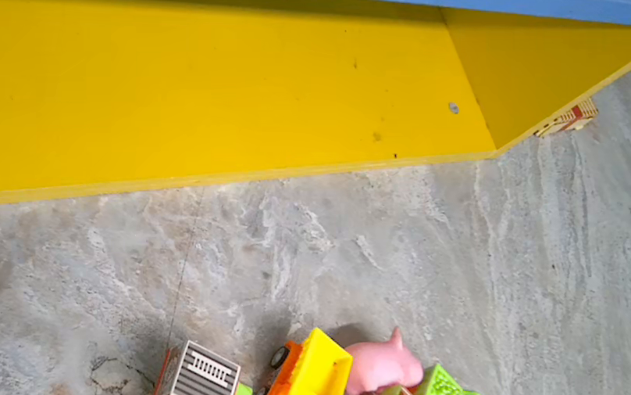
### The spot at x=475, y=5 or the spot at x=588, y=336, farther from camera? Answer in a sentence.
It's the spot at x=588, y=336.

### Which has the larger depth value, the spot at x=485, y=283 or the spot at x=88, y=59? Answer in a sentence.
The spot at x=485, y=283 is the farther one.

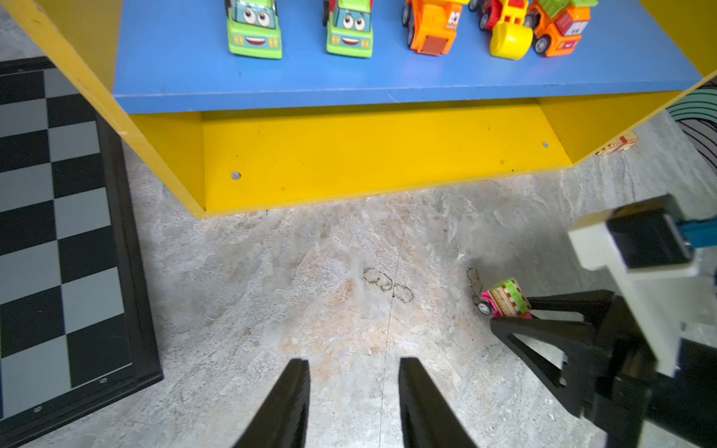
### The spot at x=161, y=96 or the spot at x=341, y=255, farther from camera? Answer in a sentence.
It's the spot at x=341, y=255.

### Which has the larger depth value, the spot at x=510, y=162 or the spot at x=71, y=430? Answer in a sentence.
The spot at x=510, y=162 is the farther one.

